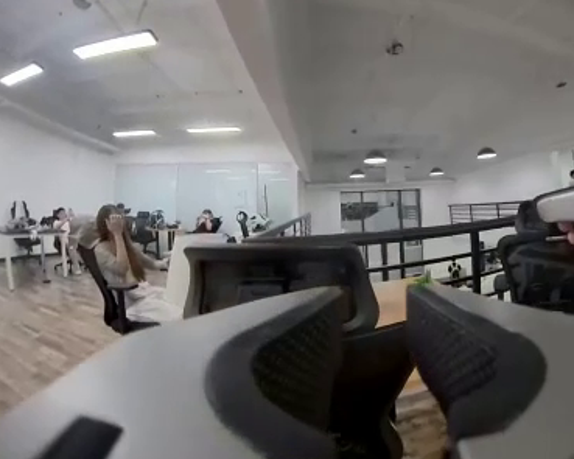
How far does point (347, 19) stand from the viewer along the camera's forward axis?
1921 millimetres

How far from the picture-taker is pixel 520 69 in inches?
71.96

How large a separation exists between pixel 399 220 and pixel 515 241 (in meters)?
5.068

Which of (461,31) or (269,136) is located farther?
(269,136)

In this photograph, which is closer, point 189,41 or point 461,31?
point 461,31

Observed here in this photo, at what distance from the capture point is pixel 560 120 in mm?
2475

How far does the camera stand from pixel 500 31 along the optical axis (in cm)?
138.7

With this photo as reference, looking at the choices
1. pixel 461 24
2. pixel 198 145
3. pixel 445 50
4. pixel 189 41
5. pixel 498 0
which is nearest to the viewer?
pixel 498 0

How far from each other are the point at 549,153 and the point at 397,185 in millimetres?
4101

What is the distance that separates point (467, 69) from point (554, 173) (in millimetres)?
3760

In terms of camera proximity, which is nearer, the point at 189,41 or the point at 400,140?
the point at 189,41

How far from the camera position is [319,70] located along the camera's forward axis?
2999 mm

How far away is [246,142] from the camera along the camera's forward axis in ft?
16.657

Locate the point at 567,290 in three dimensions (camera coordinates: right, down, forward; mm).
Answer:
(1067, 341, 532)

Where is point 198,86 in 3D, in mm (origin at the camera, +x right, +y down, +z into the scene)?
(-1846, -2586, 4042)

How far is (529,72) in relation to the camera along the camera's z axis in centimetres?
179.7

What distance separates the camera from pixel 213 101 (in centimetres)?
465.4

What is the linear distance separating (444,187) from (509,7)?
15.870 feet

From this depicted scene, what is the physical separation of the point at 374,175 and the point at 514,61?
4036 millimetres

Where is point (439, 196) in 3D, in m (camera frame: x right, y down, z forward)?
(3.955, -0.732, 5.249)

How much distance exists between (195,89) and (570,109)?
7935mm

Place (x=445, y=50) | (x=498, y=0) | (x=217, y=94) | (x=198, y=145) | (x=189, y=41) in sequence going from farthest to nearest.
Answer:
(x=198, y=145) → (x=217, y=94) → (x=189, y=41) → (x=445, y=50) → (x=498, y=0)

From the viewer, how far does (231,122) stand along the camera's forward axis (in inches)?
202.15
